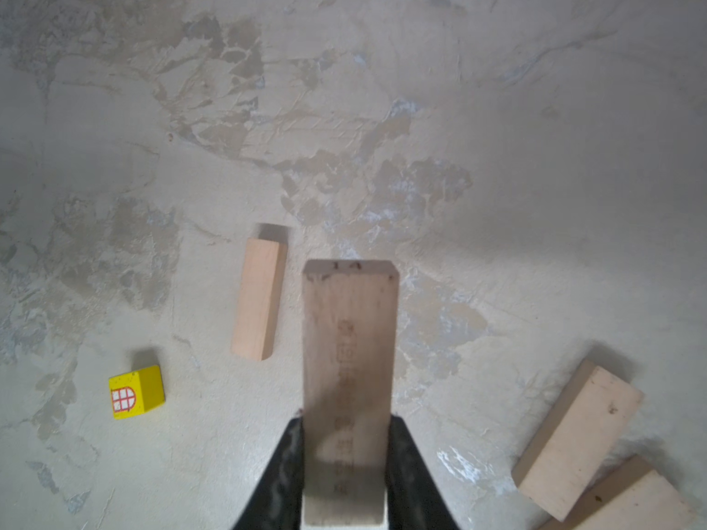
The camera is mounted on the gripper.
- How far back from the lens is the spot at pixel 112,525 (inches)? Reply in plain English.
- Depth: 9.5 inches.
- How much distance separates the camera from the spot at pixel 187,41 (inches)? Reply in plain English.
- About 9.8 inches from the camera.
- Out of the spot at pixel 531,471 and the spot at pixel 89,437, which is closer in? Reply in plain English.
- The spot at pixel 531,471, by the look of it.
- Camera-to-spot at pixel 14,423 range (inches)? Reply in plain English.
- Somewhere near 10.6 inches.
